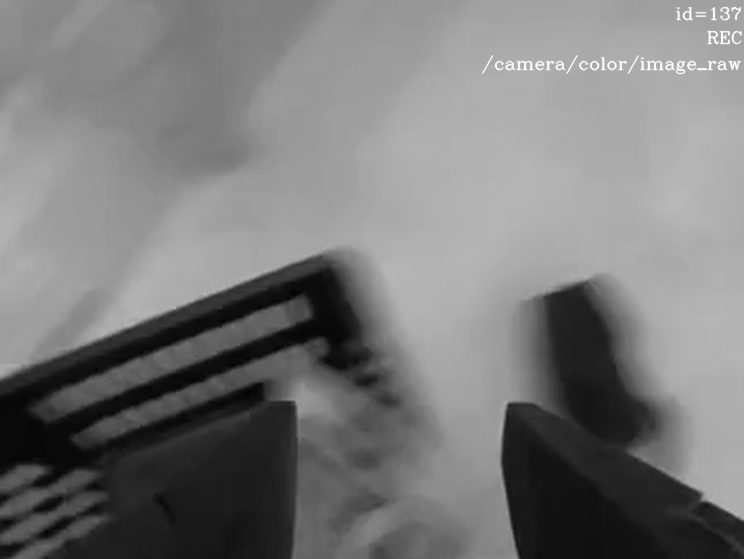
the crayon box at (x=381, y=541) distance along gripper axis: 40 mm
